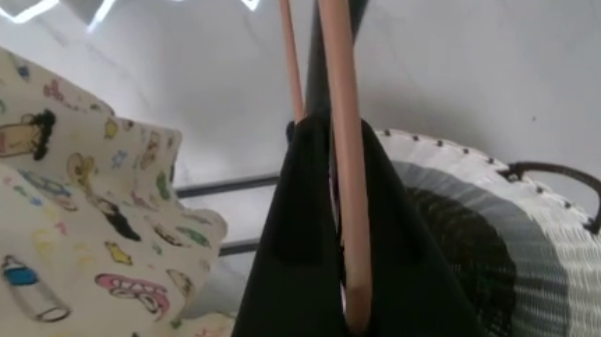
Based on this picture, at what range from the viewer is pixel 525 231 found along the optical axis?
2.701 ft

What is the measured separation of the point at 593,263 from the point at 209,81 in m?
0.876

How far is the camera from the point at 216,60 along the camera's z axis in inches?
44.65

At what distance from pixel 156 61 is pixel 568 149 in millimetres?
1059

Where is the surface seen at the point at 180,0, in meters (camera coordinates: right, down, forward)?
(-0.316, -0.443, 1.155)

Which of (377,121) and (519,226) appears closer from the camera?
(519,226)

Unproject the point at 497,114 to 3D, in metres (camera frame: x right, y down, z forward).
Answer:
(0.498, -0.137, 1.142)

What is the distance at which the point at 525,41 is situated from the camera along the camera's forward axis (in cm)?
116.7

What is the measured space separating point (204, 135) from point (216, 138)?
0.106ft

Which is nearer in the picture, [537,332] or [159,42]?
[537,332]

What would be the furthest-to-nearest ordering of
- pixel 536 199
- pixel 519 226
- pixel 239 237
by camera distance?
pixel 239 237 → pixel 519 226 → pixel 536 199

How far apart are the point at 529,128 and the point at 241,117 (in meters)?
0.722

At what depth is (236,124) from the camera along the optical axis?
1.111 meters

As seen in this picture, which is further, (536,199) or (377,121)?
(377,121)

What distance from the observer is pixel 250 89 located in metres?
1.124

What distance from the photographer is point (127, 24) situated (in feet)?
3.753

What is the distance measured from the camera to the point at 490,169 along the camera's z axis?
2.167ft

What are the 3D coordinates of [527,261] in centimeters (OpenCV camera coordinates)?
(42.1, 17.1, 85.3)

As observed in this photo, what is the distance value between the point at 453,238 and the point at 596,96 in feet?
1.886

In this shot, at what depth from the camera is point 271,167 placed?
1.092 metres

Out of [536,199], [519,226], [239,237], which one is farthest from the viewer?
[239,237]

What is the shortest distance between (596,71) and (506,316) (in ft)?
2.278

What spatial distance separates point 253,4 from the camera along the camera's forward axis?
3.795 ft
